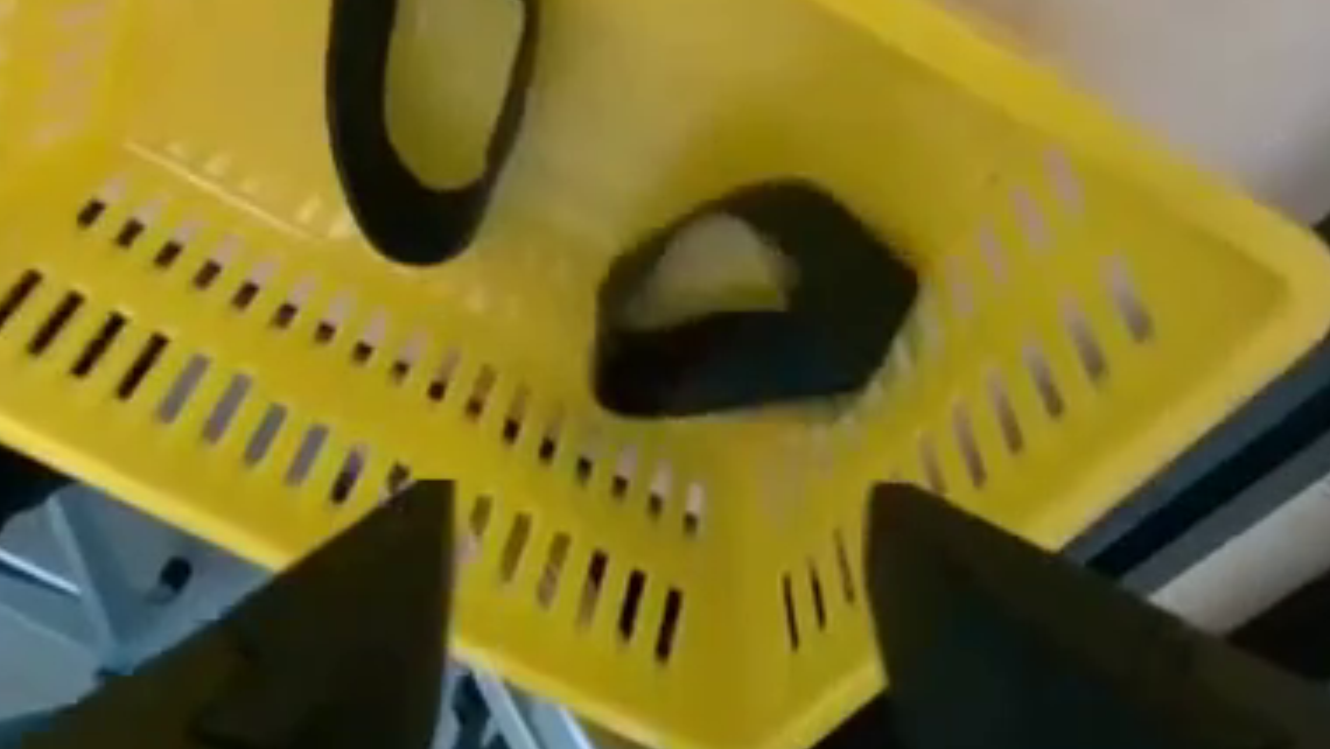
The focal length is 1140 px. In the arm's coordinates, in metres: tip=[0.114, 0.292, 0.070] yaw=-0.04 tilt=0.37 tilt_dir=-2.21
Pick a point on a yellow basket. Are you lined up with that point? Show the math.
Yellow basket: pixel (61, 362)
Spot straight below the gripper: (737, 137)
Error right in the picture ≈ -0.091 m
Error up in the picture ≈ -0.023 m
Picture right, in the arm's axes = (cos(yaw), sin(yaw)) = (cos(-0.04), sin(-0.04)) = (0.999, -0.040)
Picture up, in the arm's axes = (-sin(yaw), cos(yaw)) = (0.040, 0.999)
Move = error right · picture right + error up · picture up = -0.091 · (0.999, -0.040) + (-0.023) · (0.040, 0.999) = (-0.092, -0.019) m
New position = tip + move = (0.114, 0.292) + (-0.092, -0.019) = (0.022, 0.273) m
Length of the move = √((-0.092)² + (-0.019)²) = 0.094 m
Lined up (within 0.02 m)? 0.094 ≥ 0.02, so no
